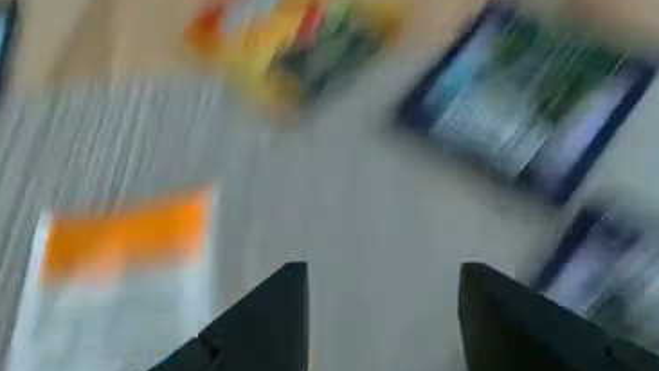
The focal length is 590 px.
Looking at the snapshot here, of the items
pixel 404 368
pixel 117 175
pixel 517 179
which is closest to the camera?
pixel 404 368

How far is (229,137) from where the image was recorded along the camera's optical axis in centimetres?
20.4

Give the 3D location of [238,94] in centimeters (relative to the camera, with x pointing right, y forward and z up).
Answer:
(-3.3, 21.4, 3.3)

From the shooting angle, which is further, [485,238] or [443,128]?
[443,128]

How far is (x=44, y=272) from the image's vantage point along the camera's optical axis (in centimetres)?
18.8

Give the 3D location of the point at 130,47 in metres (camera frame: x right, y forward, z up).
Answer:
(-0.081, 0.238, 0.056)

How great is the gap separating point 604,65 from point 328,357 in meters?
0.132

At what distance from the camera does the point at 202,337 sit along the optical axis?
0.242 feet

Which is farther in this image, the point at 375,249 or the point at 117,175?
the point at 117,175

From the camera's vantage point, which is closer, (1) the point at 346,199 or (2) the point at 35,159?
(1) the point at 346,199

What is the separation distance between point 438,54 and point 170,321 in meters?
0.128

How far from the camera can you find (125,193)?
199 millimetres

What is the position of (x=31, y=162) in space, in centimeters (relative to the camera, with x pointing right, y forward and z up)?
(-10.9, 21.4, 0.8)

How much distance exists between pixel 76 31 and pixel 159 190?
9.8cm

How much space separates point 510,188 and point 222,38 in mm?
126

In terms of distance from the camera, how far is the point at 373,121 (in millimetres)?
198

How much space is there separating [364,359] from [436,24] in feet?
0.416

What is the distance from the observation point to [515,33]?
0.681 feet

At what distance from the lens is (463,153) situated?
0.607 feet

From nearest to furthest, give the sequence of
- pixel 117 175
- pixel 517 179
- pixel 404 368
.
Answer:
pixel 404 368 < pixel 517 179 < pixel 117 175

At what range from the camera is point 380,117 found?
19.8 centimetres

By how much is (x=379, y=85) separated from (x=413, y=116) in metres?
0.019

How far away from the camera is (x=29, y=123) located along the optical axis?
22.5cm
